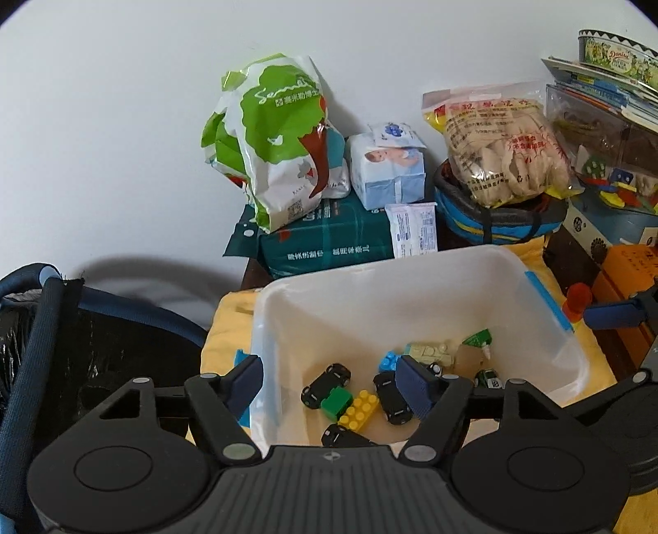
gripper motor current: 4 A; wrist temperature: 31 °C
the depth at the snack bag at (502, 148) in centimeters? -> Around 40.1 cm.
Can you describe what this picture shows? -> A black gripper is in front of a white plastic bin holding toy cars and building bricks, with bags and packages piled behind it against a white wall.
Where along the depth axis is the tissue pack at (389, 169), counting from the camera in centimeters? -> 43.0 cm from the camera.
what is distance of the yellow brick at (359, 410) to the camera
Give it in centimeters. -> 31.8 cm from the camera.
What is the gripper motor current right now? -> The gripper motor current is 4 A.
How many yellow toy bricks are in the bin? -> Just one
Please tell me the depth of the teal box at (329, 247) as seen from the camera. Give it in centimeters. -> Approximately 49.2 cm.
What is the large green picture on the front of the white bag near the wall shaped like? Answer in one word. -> Tree
